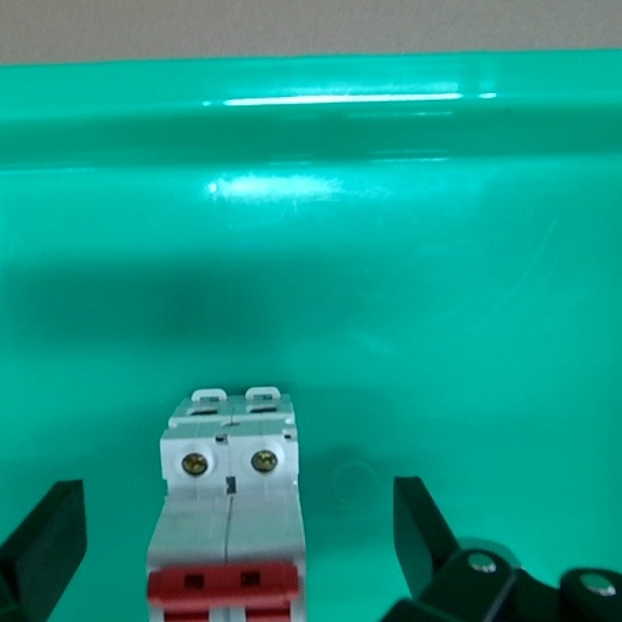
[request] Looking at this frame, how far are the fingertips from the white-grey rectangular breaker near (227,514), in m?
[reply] 0.031 m
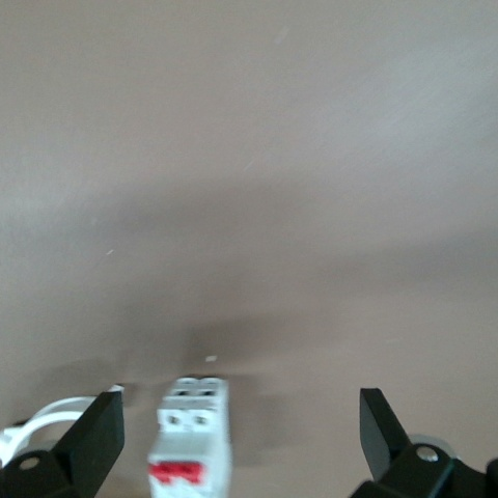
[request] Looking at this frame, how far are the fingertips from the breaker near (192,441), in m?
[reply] 0.118 m
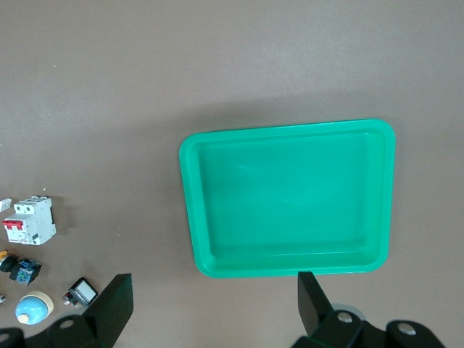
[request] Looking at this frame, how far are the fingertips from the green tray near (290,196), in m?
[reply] 0.338 m
